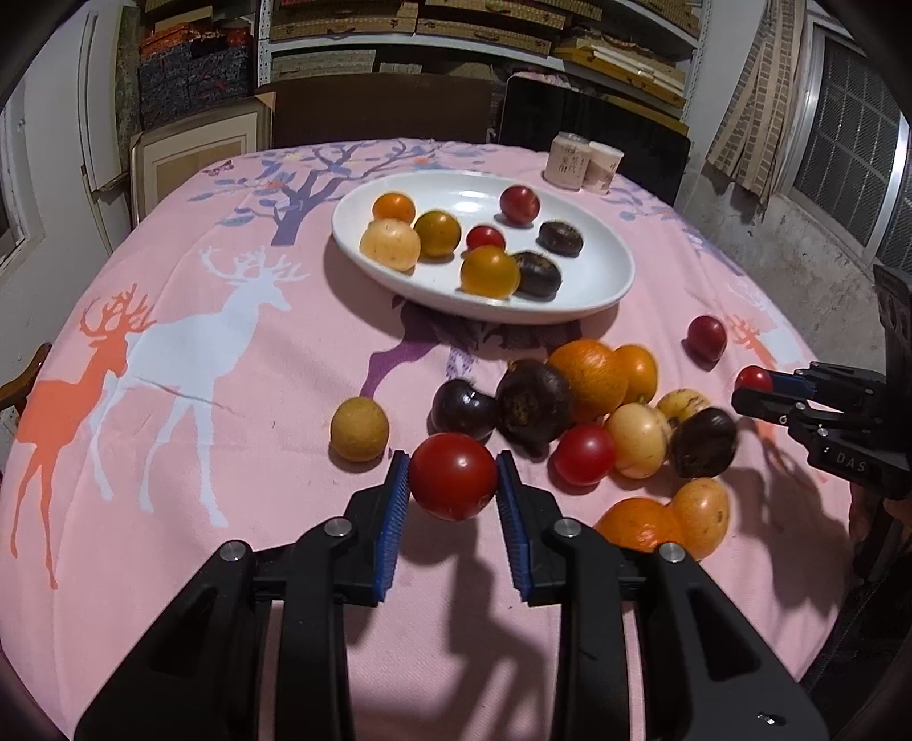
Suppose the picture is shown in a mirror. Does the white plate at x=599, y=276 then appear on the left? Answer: yes
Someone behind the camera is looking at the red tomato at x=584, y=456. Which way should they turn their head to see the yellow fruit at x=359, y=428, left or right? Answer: left
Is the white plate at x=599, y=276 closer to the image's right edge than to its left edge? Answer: yes
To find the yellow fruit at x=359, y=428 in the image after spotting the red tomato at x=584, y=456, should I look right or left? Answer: left
